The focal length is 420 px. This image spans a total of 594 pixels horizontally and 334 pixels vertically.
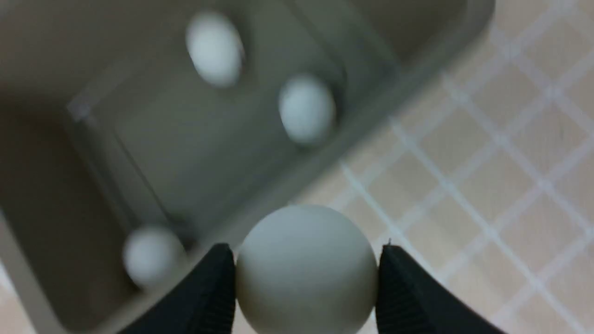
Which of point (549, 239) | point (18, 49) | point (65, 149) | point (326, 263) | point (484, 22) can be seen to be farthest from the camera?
point (65, 149)

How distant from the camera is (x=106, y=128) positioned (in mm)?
340

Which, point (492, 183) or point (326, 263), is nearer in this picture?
point (326, 263)

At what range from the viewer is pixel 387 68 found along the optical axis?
312 millimetres

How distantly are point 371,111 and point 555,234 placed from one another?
0.514ft

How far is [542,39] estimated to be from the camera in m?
0.30

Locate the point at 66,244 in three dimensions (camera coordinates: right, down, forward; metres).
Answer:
(-0.146, 0.045, 0.264)

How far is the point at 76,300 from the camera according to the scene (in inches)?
9.46

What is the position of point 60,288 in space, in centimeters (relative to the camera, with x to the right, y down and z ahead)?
(-13.4, 6.6, 23.7)

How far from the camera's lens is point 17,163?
27.6 cm

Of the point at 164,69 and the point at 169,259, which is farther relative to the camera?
the point at 164,69

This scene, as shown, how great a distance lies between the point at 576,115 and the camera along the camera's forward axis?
284 millimetres

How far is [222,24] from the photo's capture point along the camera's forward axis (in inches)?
11.83

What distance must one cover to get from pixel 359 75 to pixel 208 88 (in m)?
0.12

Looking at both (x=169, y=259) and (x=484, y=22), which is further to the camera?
(x=169, y=259)

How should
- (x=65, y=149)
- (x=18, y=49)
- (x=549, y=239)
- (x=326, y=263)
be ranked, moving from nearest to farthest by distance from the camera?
(x=326, y=263) < (x=549, y=239) < (x=18, y=49) < (x=65, y=149)

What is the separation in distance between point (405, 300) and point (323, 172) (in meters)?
0.13

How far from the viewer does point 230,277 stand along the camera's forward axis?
10.2 centimetres

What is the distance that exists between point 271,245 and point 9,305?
1.060 ft

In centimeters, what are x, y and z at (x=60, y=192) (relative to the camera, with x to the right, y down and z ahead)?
(-16.5, 1.4, 29.1)

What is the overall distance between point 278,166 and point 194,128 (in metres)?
0.07

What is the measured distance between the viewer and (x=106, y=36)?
0.33 metres

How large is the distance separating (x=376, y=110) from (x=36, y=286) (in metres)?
0.20
